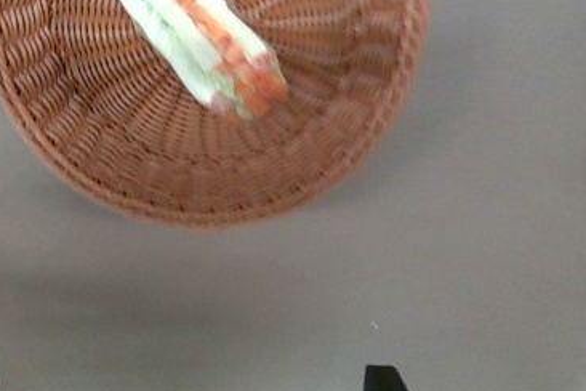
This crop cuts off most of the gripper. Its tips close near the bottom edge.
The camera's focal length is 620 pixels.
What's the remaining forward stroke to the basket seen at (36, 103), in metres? 0.289m
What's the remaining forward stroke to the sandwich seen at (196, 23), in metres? 0.229m
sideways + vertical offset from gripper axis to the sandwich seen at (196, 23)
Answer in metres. 0.008m left, 0.107m up
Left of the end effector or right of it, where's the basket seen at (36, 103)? left
